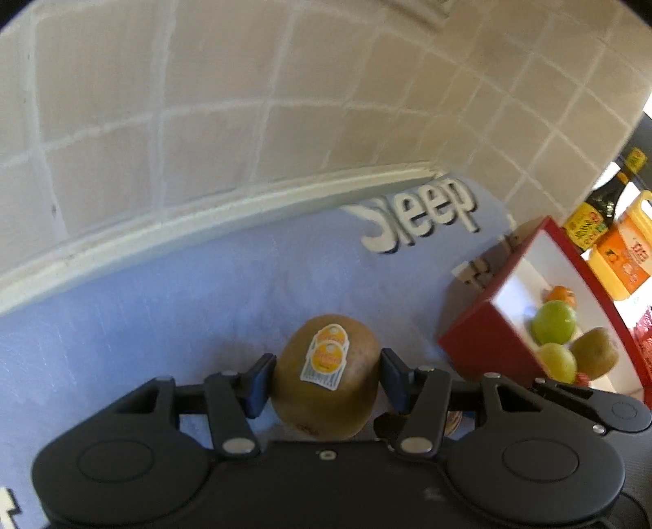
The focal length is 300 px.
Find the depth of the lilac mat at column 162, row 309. 0.173 meters.
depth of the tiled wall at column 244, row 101 0.172 meters.
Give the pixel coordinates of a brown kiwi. column 326, row 380
